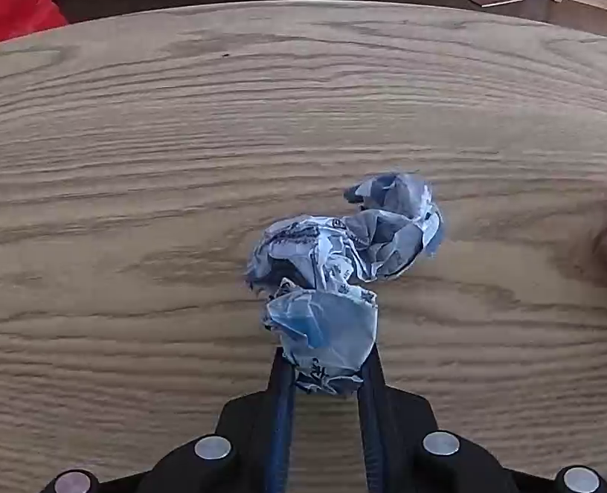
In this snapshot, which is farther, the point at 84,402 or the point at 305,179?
the point at 305,179

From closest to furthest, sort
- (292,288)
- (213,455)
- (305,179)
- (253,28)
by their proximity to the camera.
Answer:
(213,455) → (292,288) → (305,179) → (253,28)

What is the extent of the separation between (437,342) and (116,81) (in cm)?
20.7

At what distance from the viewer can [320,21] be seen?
25.7 centimetres

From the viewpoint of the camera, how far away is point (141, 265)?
16.1 centimetres

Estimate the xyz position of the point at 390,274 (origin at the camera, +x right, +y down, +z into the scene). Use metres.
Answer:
(0.027, 0.008, 0.140)

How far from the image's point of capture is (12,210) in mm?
176

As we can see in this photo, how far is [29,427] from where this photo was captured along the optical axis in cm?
12.5

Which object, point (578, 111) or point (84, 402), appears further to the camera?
point (578, 111)

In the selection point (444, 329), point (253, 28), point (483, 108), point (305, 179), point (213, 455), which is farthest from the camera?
point (253, 28)

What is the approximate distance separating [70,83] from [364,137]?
170mm

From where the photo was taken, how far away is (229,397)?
0.13 metres

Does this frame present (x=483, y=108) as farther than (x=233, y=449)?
Yes

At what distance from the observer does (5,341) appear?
0.14 metres

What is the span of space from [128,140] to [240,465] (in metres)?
0.17

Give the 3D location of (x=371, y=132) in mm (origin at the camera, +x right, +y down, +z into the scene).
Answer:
(30, -51, 200)

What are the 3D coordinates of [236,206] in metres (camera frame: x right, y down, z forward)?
(-0.026, -0.015, 0.176)

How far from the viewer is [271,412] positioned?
90 millimetres

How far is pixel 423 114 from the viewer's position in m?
0.21

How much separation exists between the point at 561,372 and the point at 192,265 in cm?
13.5

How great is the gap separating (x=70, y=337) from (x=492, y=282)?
5.97 inches

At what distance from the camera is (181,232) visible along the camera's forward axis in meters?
0.17

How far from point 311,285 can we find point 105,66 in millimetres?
203
